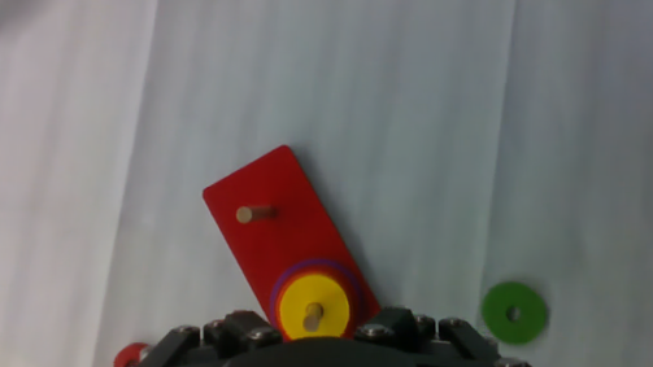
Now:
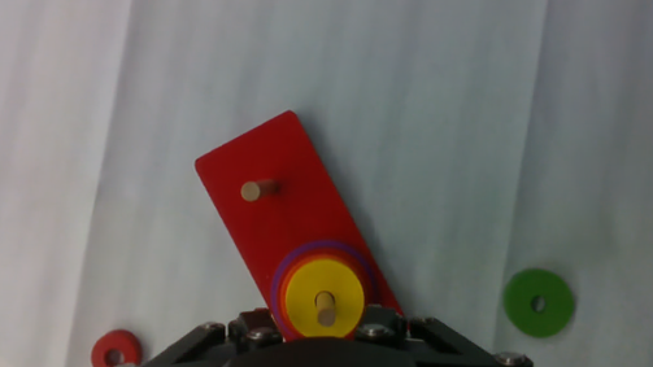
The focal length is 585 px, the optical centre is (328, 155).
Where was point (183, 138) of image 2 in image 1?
[193, 171]
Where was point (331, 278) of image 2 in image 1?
[321, 291]
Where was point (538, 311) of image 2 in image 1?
[513, 320]
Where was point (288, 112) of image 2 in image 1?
[283, 146]
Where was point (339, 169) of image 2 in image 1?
[330, 195]
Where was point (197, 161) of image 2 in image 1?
[205, 191]
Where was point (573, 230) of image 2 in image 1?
[543, 245]
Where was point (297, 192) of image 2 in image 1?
[292, 216]
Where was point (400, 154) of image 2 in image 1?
[384, 181]
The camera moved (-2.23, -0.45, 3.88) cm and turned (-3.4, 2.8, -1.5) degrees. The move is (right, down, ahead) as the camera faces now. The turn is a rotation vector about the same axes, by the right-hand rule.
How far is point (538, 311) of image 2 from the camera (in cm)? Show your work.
Match in image 1: (513, 320)
Lens distortion: small
Without the rotation = (513, 320) rotated by (3.4, -2.8, 1.5) degrees = (476, 285)
Disparity in x = 476 − 538 = -62 px
Pixels from centre = 476 − 328 = 148 px
Depth = (focal length × move right − pixels from centre × move ahead) ÷ disparity = (585 × (-2.23) − 148 × 3.88) ÷ (-62) = (-1304.55 − 574.24) ÷ (-62) = -1878.79 ÷ (-62) = 30.3 cm
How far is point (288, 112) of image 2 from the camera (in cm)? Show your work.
Match in image 1: (283, 146)
Lens distortion: small
Without the rotation = (283, 146) rotated by (3.4, -2.8, 1.5) degrees = (255, 110)
Disparity in x = 255 − 288 = -33 px
Pixels from centre = 255 − 328 = -73 px
Depth = (focal length × move right − pixels from centre × move ahead) ÷ disparity = (585 × (-2.23) − (-73) × 3.88) ÷ (-33) = (-1304.55 − (-283.24)) ÷ (-33) = -1021.31 ÷ (-33) = 30.9 cm
